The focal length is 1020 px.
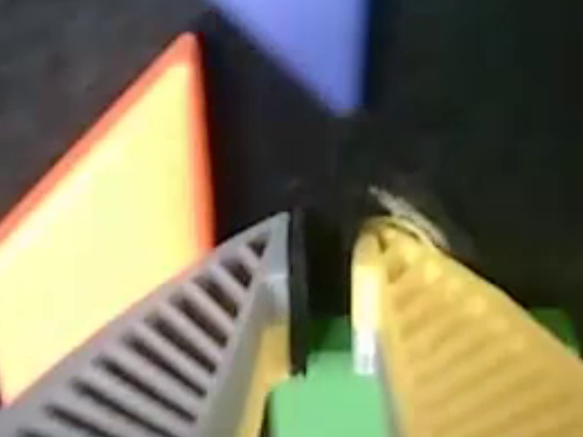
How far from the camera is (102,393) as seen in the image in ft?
0.325

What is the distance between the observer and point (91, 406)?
98mm

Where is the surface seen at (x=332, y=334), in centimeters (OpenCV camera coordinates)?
(0.5, 1.3, 11.9)

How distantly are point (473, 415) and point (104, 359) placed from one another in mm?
36

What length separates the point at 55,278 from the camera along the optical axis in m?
0.113

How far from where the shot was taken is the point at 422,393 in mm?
99

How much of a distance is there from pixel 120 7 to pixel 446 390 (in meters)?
0.048

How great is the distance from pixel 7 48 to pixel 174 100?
0.69 inches

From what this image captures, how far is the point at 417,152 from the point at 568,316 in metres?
0.029

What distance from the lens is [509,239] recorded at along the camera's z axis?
0.372 feet

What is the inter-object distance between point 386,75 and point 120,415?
0.135ft

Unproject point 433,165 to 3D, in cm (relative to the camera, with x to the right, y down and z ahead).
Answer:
(1.5, -0.6, 10.8)

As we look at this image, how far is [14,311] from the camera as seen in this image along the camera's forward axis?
0.378ft

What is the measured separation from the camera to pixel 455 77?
102 millimetres

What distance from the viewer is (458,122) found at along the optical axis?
10.5 centimetres

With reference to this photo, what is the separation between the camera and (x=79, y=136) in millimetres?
108

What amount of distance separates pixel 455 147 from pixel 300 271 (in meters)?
0.022

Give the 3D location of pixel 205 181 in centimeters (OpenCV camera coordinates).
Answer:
(-0.9, -0.4, 10.8)
